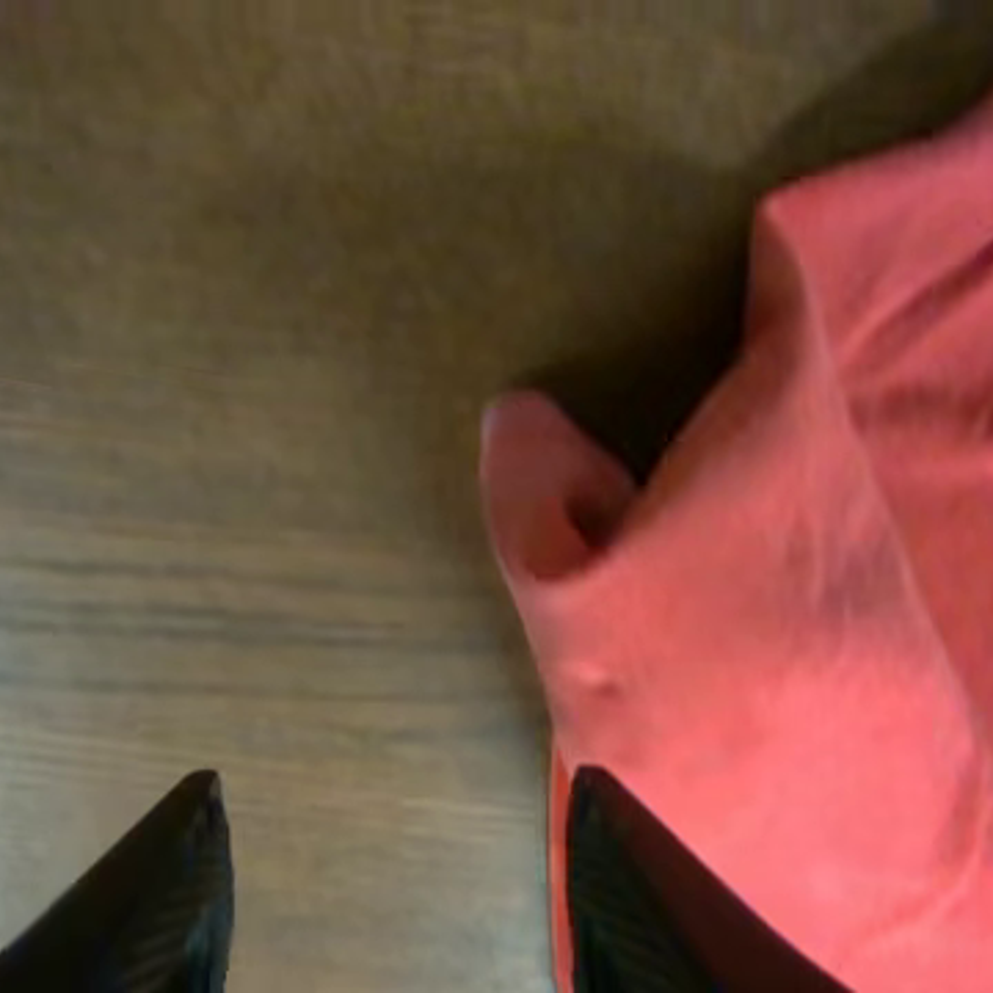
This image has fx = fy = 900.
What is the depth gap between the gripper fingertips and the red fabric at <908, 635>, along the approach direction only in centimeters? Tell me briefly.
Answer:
4.9 cm along the approach axis.
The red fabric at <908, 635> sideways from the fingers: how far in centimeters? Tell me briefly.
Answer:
It comes to 8.2 cm to the right.
